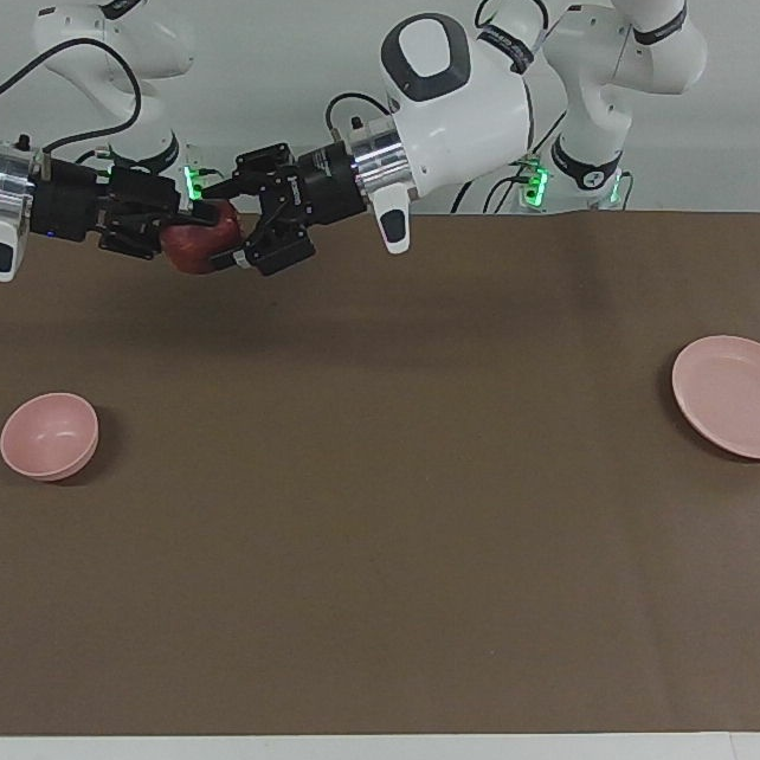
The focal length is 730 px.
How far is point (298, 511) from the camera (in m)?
0.924
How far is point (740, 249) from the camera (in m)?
1.202
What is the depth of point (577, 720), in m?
0.788
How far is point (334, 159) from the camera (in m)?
0.699
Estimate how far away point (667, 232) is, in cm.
121.7
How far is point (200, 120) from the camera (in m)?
1.844
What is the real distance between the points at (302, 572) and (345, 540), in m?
0.065
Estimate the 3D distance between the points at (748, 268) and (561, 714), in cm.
77.4
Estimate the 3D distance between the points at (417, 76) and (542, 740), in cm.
69.8
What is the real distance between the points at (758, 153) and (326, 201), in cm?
171.5
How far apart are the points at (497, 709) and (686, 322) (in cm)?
63.8
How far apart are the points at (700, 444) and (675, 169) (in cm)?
126.5
